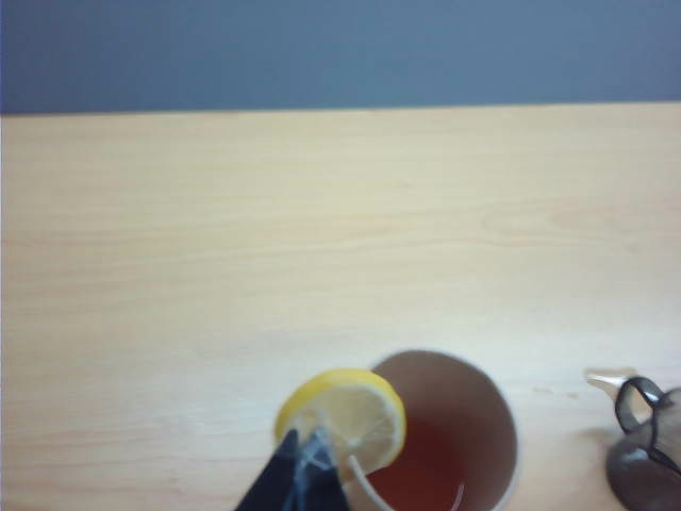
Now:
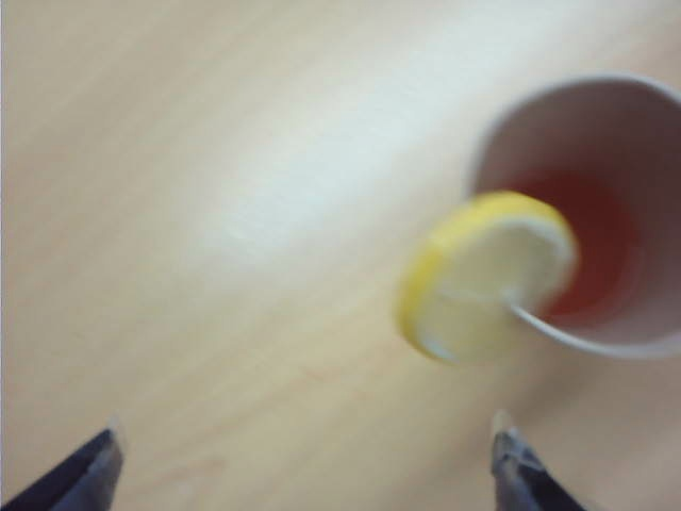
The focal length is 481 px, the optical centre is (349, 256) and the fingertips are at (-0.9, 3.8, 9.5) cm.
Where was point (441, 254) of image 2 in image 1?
[326, 382]
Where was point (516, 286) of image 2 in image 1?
[360, 442]
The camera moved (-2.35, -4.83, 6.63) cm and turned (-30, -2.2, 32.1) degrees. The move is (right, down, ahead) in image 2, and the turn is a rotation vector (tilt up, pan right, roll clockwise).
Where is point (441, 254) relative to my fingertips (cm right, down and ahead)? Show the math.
Match in image 1: (326, 382)
Lens distortion: small
With the camera's turn undone = (326, 382) rotated by (30, 2.2, -32.1) degrees = (344, 125)
Shift in y = 125 - 254 = -129 px
Pixels from centre = 125 - 256 = -131 px
Depth = (focal length * move down - pixels from centre * move ahead) / shift = (481 * (-4.83) - (-131) * 6.63) / (-129) = (-2323.23 - (-868.53)) / (-129) = -1454.7 / (-129) = 11.3 cm
Right of the camera = (x - centre x) * depth / focal length = (441 - 349) * 11.3 / 481 = 2.2 cm
Down from the camera = (y - centre y) * depth / focal length = (254 - 256) * 11.3 / 481 = 0.0 cm
From the fingertips = (right, down, depth) - fingertips = (2.2, 0.0, 11.3) - (-0.9, 3.8, 9.5) = (3.1, -3.8, 1.8) cm
Between the fingers? no
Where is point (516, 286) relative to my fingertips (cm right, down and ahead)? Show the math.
Match in image 1: (360, 442)
Lens distortion: small
With the camera's turn undone = (360, 442) rotated by (30, 2.2, -32.1) degrees = (402, 156)
Shift in y = 156 - 286 = -130 px
Pixels from centre = 156 - 256 = -100 px
Depth = (focal length * move down - pixels from centre * move ahead) / shift = (481 * (-4.83) - (-100) * 6.63) / (-130) = (-2323.23 - (-663)) / (-130) = -1660.23 / (-130) = 12.8 cm
Right of the camera = (x - centre x) * depth / focal length = (516 - 349) * 12.8 / 481 = 4.4 cm
Down from the camera = (y - centre y) * depth / focal length = (286 - 256) * 12.8 / 481 = 0.8 cm
From the fingertips = (right, down, depth) - fingertips = (4.4, 0.8, 12.8) - (-0.9, 3.8, 9.5) = (5.3, -3.0, 3.3) cm
Between the fingers? no
